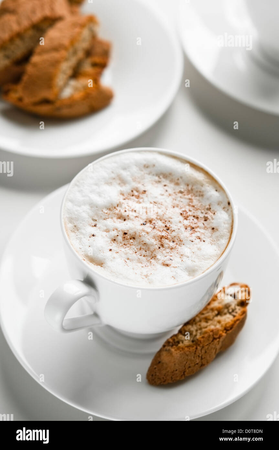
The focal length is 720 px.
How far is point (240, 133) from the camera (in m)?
0.525
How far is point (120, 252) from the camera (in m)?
0.354
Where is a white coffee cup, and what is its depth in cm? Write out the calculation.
Pixel: (131, 298)
Opposite edges: (46, 317), (228, 258)
Span in the image = sqrt((228 - 46)^2 + (317 - 258)^2) = 191 px
Physical span ≈ 9.3 cm
Depth = focal length * physical span / span in the image = 720 * 9.3 / 191 = 35.1 cm
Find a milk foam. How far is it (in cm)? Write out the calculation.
Pixel: (147, 218)
Opposite edges: (64, 208), (230, 229)
Span in the image = sqrt((230 - 64)^2 + (229 - 208)^2) = 167 px
Physical span ≈ 8.5 cm
Depth = focal length * physical span / span in the image = 720 * 8.5 / 167 = 36.6 cm
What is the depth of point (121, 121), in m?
0.508
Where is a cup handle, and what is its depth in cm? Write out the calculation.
Pixel: (66, 303)
Opposite edges: (55, 329), (86, 283)
Span in the image = sqrt((86 - 55)^2 + (329 - 283)^2) = 55 px
Physical span ≈ 2.6 cm
Depth = focal length * physical span / span in the image = 720 * 2.6 / 55 = 34.0 cm
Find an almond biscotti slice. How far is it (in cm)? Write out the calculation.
Pixel: (67, 100)
Opposite edges: (5, 99), (112, 96)
Span in the image = sqrt((112 - 5)^2 + (99 - 96)^2) = 107 px
Physical span ≈ 7.7 cm
Depth = focal length * physical span / span in the image = 720 * 7.7 / 107 = 51.8 cm
